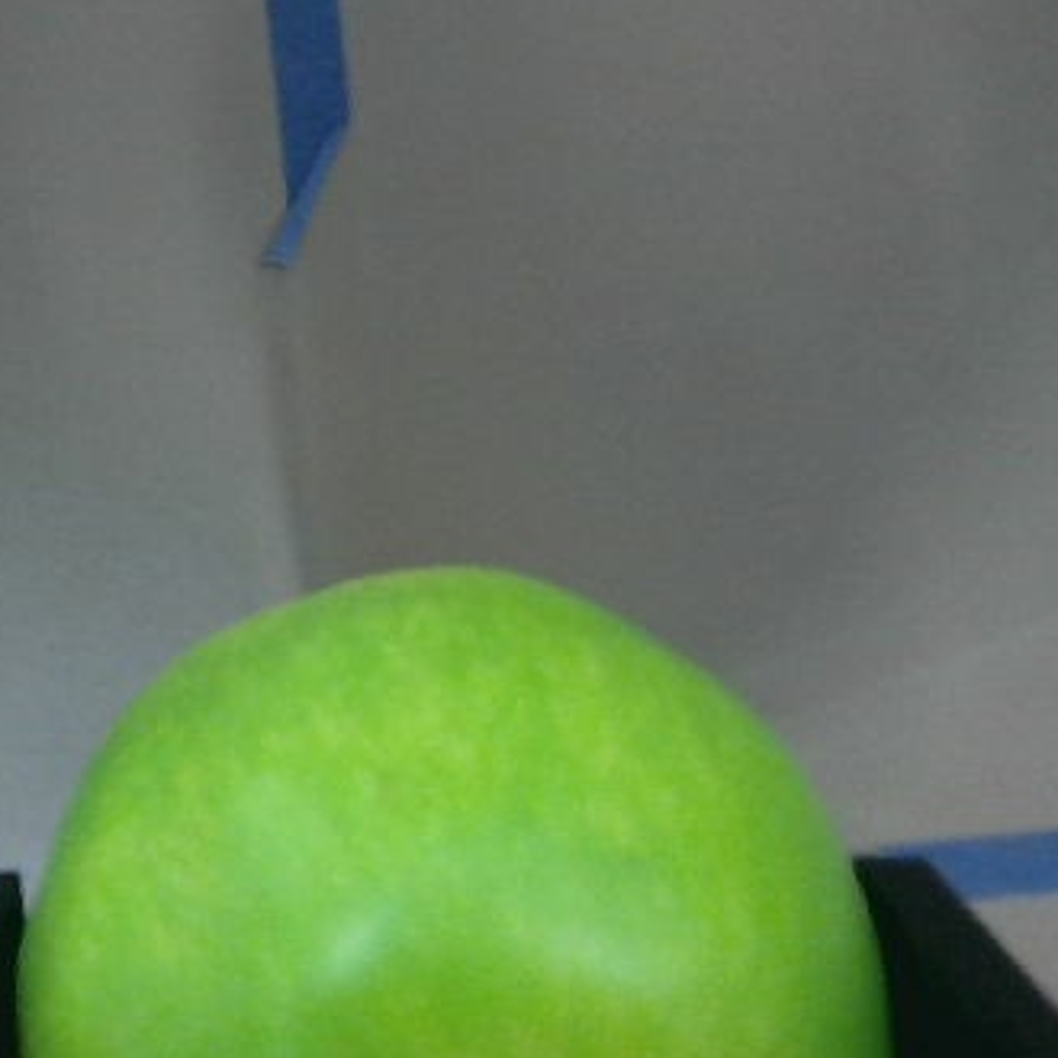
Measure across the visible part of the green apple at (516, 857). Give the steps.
Physical span ≈ 7.7 cm
Opposite edges: (53, 857), (847, 857)
Apparent span = 847 - 53 = 794 px
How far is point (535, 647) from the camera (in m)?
0.15
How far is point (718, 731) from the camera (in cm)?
14.9
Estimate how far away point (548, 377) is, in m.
0.20
